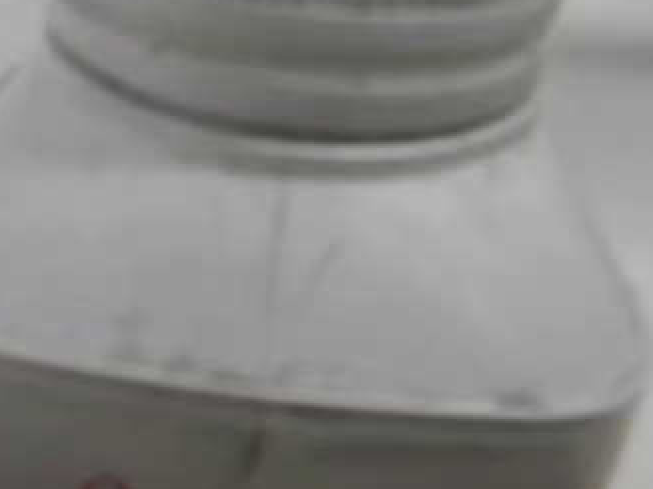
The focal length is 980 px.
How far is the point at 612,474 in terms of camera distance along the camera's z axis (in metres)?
0.203

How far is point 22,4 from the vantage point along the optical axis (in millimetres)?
361

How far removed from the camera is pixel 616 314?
24.0cm

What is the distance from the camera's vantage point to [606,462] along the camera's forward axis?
0.204 m

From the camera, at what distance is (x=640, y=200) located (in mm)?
294
